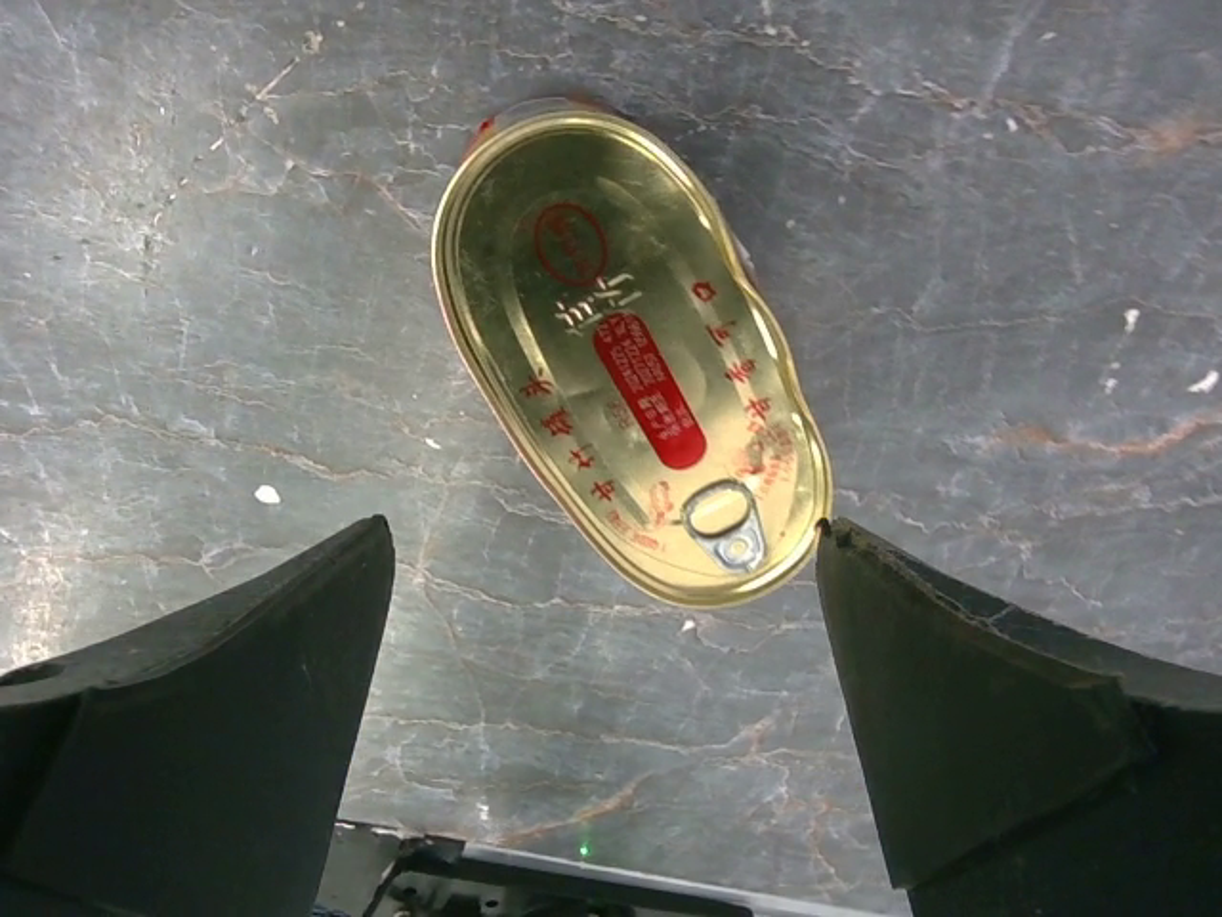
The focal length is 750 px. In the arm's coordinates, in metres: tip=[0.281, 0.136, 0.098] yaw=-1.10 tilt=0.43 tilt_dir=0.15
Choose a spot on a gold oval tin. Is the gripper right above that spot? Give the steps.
Gold oval tin: pixel (625, 352)
Where the gripper would land: (574, 434)
Offset right in the image ~ 0.012 m
Offset up in the image ~ 0.022 m
Image right, in the arm's axes = (cos(yaw), sin(yaw)) = (cos(-1.10), sin(-1.10)) = (0.454, -0.891)
Image up, in the arm's axes = (-sin(yaw), cos(yaw)) = (0.891, 0.454)
Move = offset right * image right + offset up * image up = 0.012 * (0.454, -0.891) + 0.022 * (0.891, 0.454) = (0.025, -0.001) m
Target = tip + move = (0.281, 0.136) + (0.025, -0.001) = (0.306, 0.135) m
Length of the move = sqrt(0.025**2 + (-0.001)**2) = 0.025 m
Lined up (within 0.02 m)? 0.025 >= 0.02, so no
